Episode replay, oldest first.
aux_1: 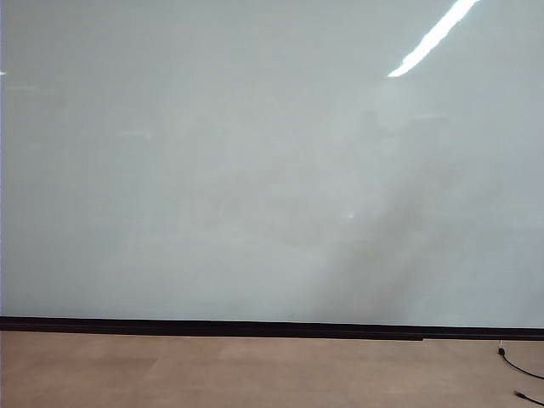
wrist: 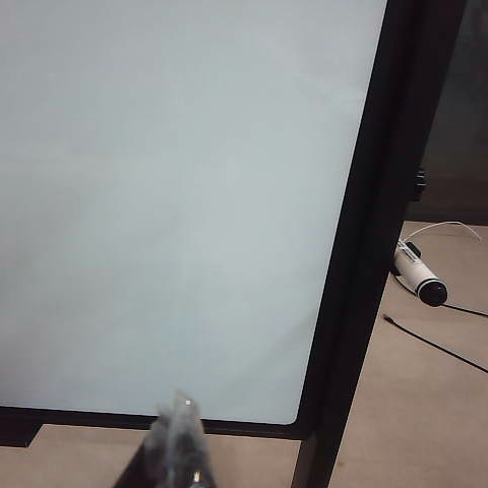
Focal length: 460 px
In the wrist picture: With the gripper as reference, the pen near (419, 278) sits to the right.
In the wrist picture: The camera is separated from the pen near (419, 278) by 27.2 cm.
